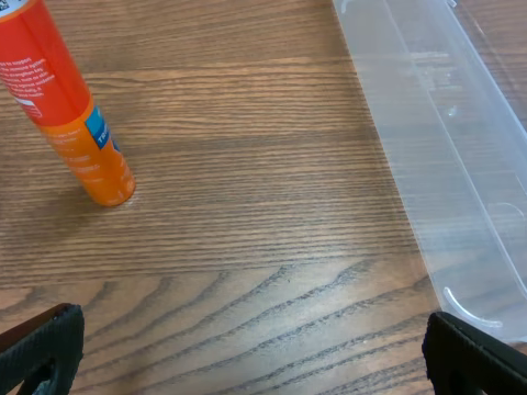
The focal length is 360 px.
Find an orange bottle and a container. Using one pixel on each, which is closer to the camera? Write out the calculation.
Orange bottle: at (8, 26), depth ≈ 11.9 cm
Container: at (484, 93), depth ≈ 26.1 cm
Depths: 11.9 < 26.1
Answer: orange bottle
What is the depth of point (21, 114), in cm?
24.6
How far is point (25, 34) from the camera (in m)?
0.124
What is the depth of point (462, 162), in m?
0.228
